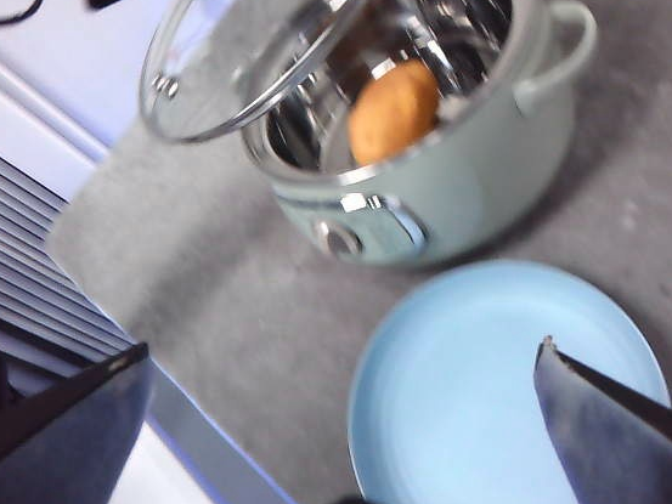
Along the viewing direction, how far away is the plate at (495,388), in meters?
roughly 0.368 meters
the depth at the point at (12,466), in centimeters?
roughly 8.1 centimeters
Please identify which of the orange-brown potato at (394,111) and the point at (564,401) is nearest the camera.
the point at (564,401)
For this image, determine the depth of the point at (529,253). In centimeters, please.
roughly 40.7 centimeters
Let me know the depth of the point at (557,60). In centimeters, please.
roughly 34.2 centimeters
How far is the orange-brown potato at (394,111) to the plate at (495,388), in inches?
roughly 8.4 inches
